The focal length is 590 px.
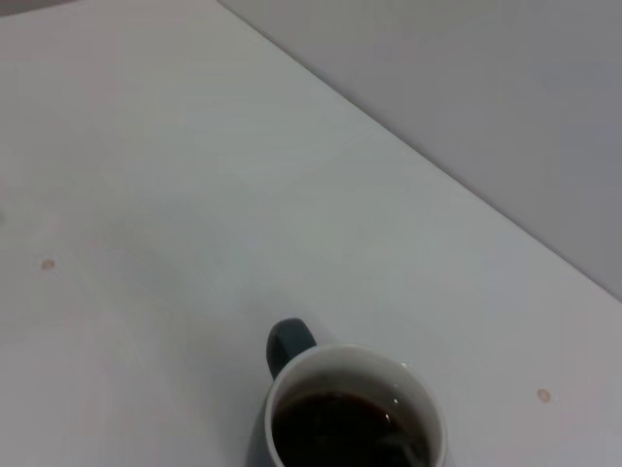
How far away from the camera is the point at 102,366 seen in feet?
1.139

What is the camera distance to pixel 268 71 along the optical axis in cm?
58.8

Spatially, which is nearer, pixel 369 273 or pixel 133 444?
pixel 133 444

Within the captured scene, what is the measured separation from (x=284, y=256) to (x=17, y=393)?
18.5 centimetres

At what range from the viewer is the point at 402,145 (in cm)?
52.9

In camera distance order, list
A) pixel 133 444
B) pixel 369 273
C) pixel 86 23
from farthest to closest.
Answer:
pixel 86 23 > pixel 369 273 > pixel 133 444

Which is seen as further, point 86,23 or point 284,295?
point 86,23

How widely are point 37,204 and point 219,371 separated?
7.52 inches

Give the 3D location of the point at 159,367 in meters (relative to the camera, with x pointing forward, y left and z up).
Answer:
(0.351, 0.094, -0.078)

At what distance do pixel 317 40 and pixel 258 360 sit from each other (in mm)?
332

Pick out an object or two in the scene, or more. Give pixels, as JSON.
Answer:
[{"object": "liquid", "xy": [400, 450]}]

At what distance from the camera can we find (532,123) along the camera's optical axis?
1.355 ft

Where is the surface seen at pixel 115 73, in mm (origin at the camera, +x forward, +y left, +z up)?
(552, 188, 150)

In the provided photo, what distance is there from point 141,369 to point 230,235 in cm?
12.0

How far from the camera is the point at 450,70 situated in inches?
17.64

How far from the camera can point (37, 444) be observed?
1.025ft

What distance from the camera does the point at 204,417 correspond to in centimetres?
33.3

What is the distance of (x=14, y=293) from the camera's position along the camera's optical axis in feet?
1.228
